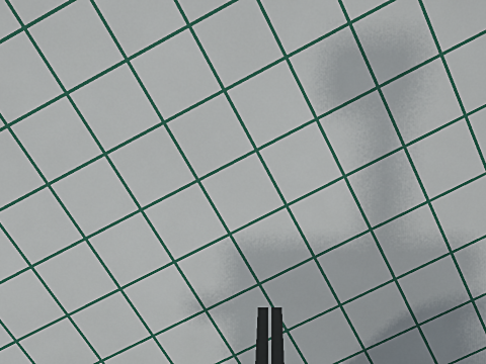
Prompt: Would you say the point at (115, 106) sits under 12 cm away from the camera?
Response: No

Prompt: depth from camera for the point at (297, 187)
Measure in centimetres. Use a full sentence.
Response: From the lens, the point at (297, 187) is about 21.4 cm away.

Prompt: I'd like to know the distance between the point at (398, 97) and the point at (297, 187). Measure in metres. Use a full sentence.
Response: The Euclidean distance from the point at (398, 97) to the point at (297, 187) measures 0.057 m.

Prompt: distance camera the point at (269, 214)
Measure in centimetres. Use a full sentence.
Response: The depth of the point at (269, 214) is 21.7 cm.

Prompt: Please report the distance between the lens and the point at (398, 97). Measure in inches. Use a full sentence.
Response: Measured from the camera, the point at (398, 97) is 8.0 in away.

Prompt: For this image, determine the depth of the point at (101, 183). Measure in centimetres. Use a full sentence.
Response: Along the camera's viewing axis, the point at (101, 183) is 21.3 cm out.

